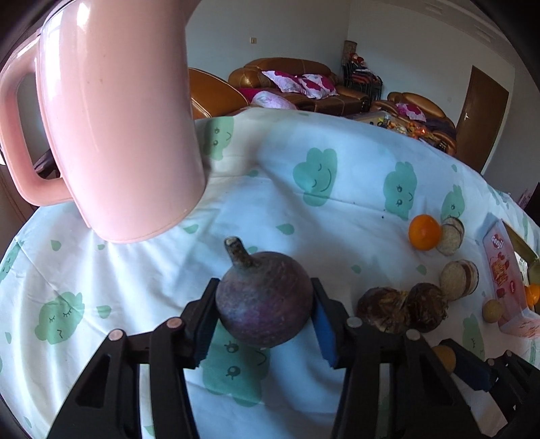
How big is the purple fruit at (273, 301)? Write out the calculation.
Physical size ~ 4.4 cm
Endpoints: (219, 282), (309, 315)
Size in the image = sqrt((309 - 219)**2 + (315 - 282)**2) = 96 px
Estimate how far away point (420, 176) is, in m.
0.175
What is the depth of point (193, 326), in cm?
7.4
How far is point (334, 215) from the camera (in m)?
0.181
